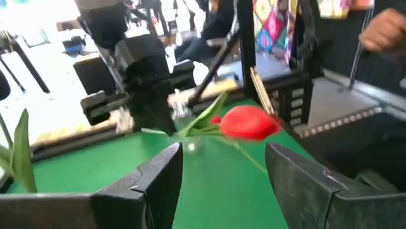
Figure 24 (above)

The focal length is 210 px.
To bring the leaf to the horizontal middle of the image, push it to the right.
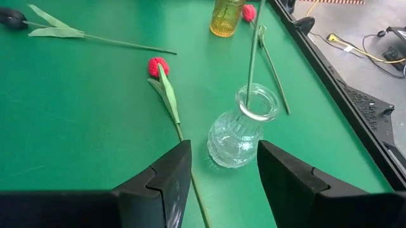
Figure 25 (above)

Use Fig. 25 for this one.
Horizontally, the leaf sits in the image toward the left.
